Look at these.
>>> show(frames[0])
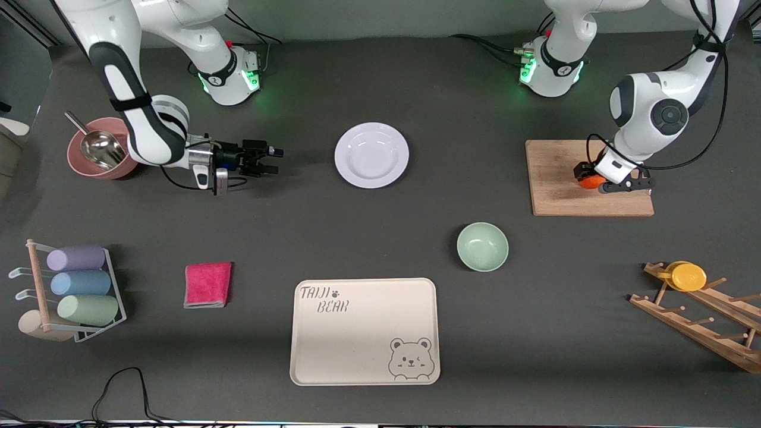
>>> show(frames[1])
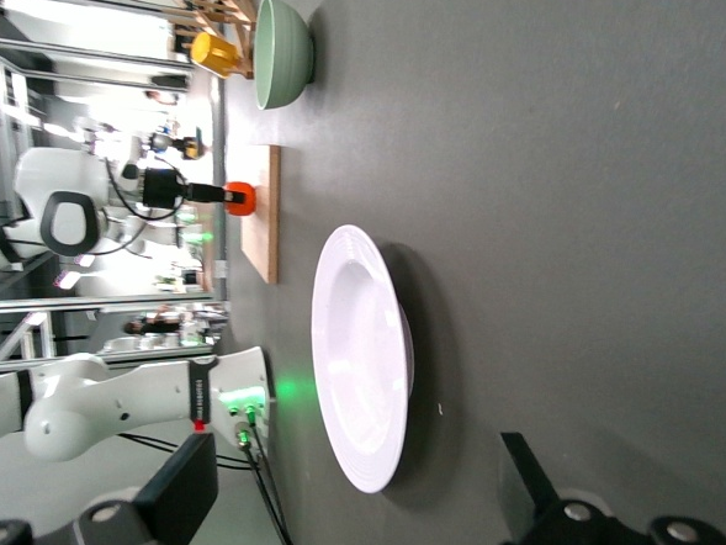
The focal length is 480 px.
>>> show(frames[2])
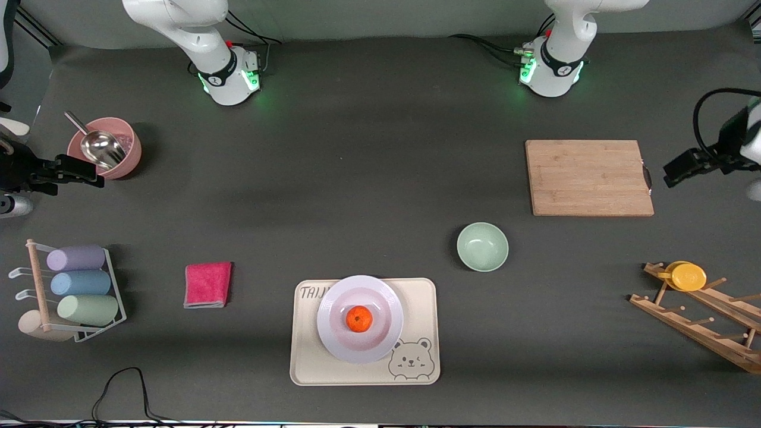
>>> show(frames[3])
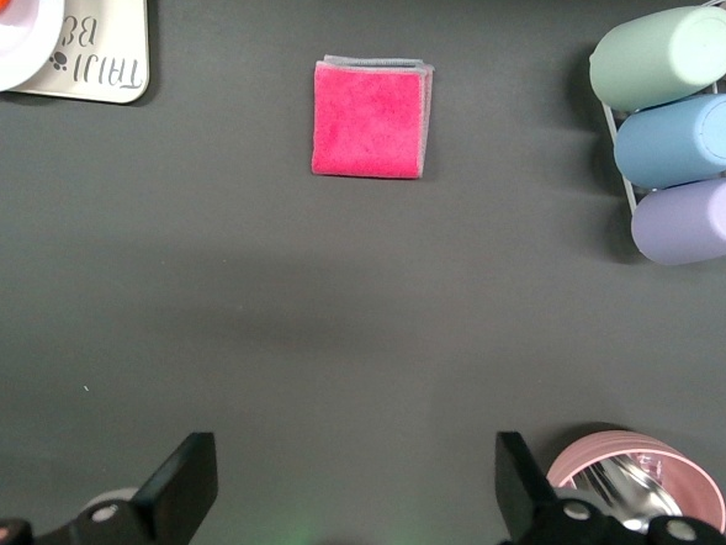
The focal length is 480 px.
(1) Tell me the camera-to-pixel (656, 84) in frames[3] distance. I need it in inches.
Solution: 14.2
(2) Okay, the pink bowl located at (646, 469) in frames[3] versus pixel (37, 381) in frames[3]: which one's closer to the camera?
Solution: pink bowl located at (646, 469) in frames[3]
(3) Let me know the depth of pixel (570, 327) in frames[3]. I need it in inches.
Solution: 21.7
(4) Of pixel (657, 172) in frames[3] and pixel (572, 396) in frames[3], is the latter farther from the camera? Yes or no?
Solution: Yes.
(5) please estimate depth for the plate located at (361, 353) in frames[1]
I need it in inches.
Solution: 17.4
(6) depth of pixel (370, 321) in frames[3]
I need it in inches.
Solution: 22.8
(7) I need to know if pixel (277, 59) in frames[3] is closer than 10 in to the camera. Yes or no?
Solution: No.
